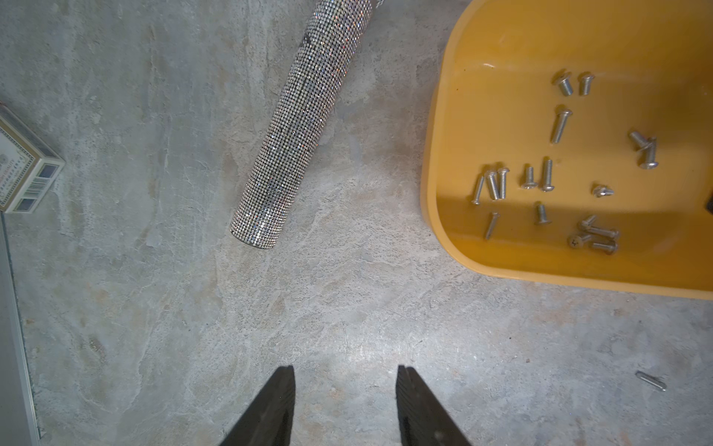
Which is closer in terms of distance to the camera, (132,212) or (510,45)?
(510,45)

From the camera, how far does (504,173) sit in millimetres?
204

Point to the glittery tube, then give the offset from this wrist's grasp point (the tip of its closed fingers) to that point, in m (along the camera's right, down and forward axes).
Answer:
(305,116), offset (-0.031, -0.127, 0.083)

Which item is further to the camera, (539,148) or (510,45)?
(539,148)

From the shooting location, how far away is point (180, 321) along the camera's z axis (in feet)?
0.775

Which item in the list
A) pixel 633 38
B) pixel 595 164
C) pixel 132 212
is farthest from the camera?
pixel 132 212

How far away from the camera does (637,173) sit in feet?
0.668

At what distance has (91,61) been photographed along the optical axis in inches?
8.37

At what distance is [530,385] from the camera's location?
0.759 feet

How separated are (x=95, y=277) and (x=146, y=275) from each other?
0.161 feet

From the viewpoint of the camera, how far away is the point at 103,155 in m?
0.221

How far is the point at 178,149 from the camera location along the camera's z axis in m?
0.219

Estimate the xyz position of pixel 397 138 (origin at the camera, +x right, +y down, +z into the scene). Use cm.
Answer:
(4.1, -7.4, 21.1)

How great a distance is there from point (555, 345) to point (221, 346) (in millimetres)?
310

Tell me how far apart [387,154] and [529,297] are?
173mm

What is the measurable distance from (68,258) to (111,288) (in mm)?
48

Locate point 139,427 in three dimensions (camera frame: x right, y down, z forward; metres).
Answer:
(-0.210, 0.184, 0.250)

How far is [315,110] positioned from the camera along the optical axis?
0.585 feet
